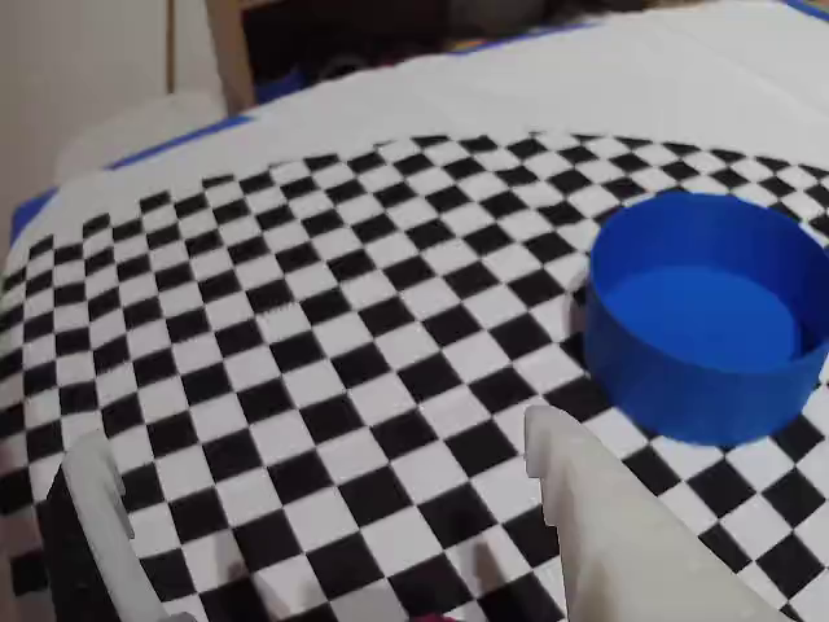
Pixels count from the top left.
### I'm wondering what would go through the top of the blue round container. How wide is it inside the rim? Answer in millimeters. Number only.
97

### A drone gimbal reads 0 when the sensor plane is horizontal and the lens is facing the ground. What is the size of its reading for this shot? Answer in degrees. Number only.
48

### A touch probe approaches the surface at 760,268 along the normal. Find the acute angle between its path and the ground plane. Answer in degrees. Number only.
1

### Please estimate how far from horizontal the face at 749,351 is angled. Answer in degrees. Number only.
1

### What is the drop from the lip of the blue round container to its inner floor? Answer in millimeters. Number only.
39

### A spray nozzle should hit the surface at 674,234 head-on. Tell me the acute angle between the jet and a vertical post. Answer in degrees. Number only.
90

